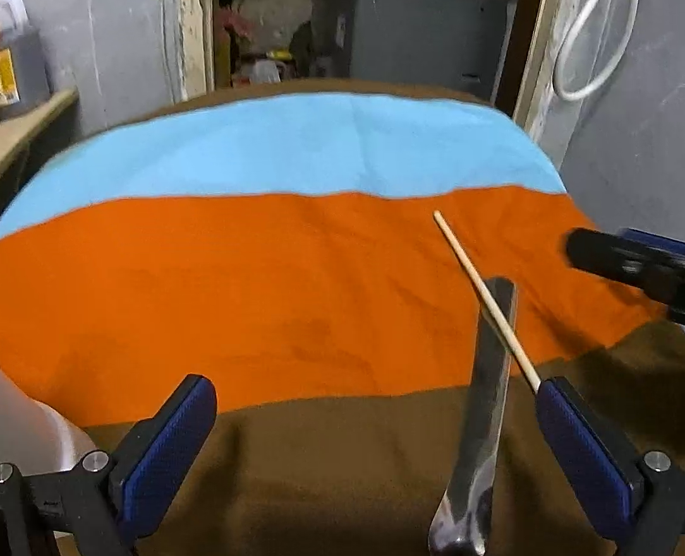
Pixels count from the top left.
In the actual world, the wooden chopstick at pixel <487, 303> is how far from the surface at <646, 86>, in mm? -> My estimate is 729 millimetres.
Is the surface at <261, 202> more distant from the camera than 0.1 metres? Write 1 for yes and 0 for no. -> 1
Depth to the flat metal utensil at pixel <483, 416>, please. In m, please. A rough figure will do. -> 0.15 metres or so.
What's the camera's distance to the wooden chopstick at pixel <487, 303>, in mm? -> The wooden chopstick at pixel <487, 303> sits about 199 millimetres away.
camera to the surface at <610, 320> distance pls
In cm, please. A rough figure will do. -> It's about 20 centimetres away.
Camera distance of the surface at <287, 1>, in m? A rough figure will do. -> The surface at <287, 1> sits about 1.52 metres away.
